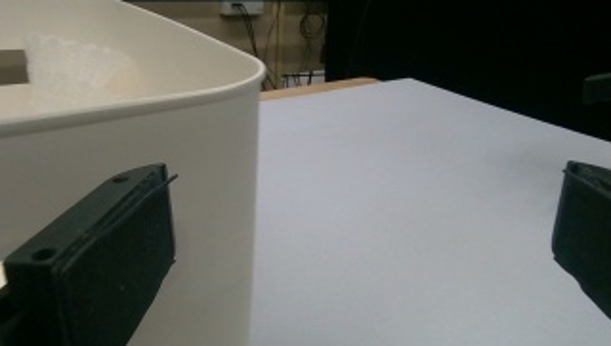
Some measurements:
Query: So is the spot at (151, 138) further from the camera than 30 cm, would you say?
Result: Nope
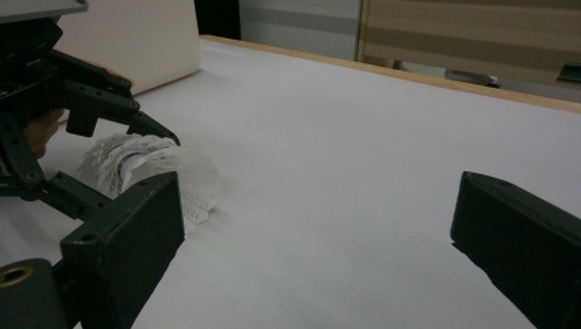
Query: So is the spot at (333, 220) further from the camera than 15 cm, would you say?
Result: Yep
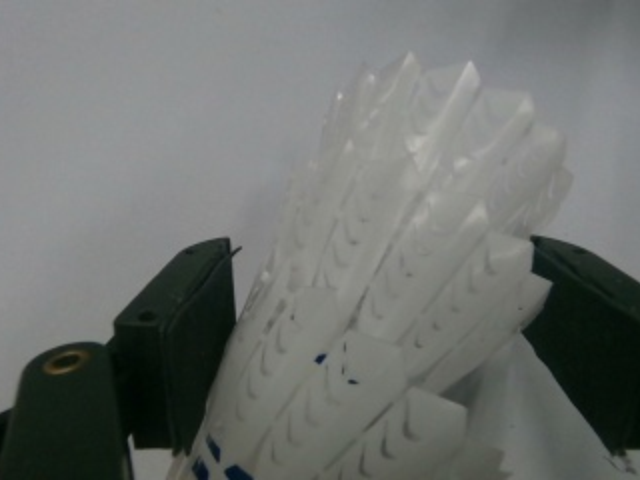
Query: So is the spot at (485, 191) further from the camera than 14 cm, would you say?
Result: Nope
